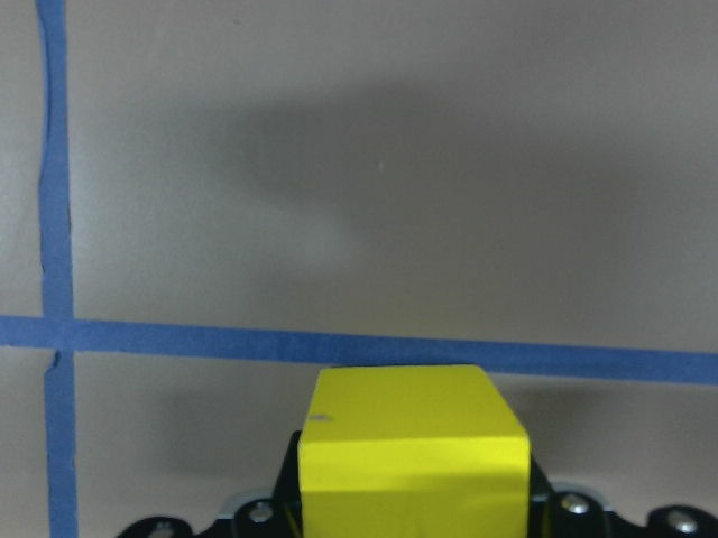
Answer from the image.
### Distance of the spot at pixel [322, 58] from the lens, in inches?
6.0 in

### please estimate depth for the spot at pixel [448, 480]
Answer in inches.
4.6 in

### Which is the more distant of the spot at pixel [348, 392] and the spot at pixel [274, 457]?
The spot at pixel [274, 457]

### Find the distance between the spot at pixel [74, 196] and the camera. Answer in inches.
6.3 in

